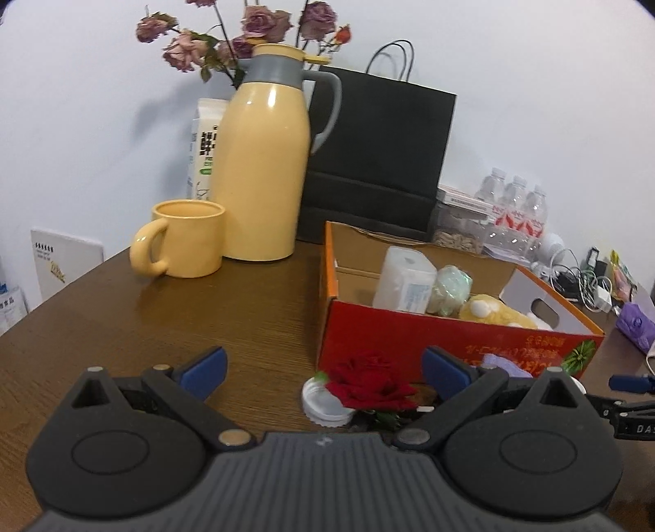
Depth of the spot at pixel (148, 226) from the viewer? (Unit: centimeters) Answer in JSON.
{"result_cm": 28.9}

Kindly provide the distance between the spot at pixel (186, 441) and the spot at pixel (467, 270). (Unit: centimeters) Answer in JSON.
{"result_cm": 47.0}

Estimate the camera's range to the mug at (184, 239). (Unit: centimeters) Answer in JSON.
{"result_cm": 32.4}

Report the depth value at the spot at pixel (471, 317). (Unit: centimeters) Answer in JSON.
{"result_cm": 30.7}

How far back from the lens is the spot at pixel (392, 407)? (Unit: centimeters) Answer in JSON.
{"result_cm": 16.9}

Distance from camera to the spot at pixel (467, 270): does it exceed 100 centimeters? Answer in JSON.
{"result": false}

